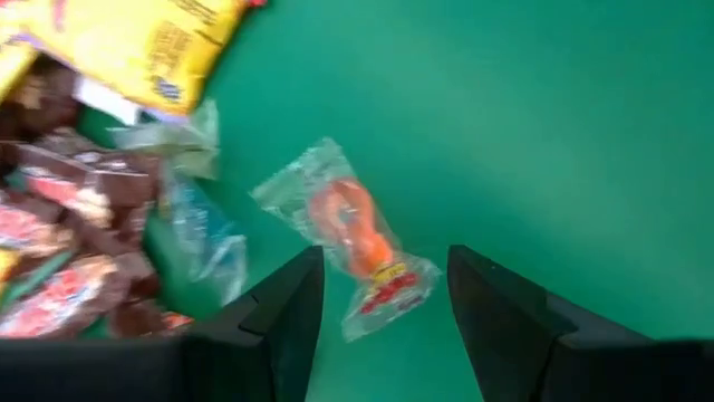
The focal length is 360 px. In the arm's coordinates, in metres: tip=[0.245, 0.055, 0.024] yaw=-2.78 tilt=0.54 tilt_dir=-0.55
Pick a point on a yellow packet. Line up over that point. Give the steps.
Yellow packet: at (145, 45)
Going straight down, the gripper lands at: (412, 257)
Error right in the image ≈ -0.112 m
Error up in the image ≈ 0.091 m
Image right, in the arm's axes = (cos(yaw), sin(yaw)) = (cos(-2.78), sin(-2.78)) = (-0.935, -0.354)
Image up, in the arm's axes = (-sin(yaw), cos(yaw)) = (0.354, -0.935)
Move = error right × image right + error up × image up = -0.112 × (-0.935, -0.354) + 0.091 × (0.354, -0.935) = (0.137, -0.045) m
Goal = tip + move = (0.245, 0.055) + (0.137, -0.045) = (0.382, 0.010) m
Distance to move = √(0.137² + (-0.045)²) = 0.144 m
Lined up already (within 0.02 m)? 0.144 ≥ 0.02, so no
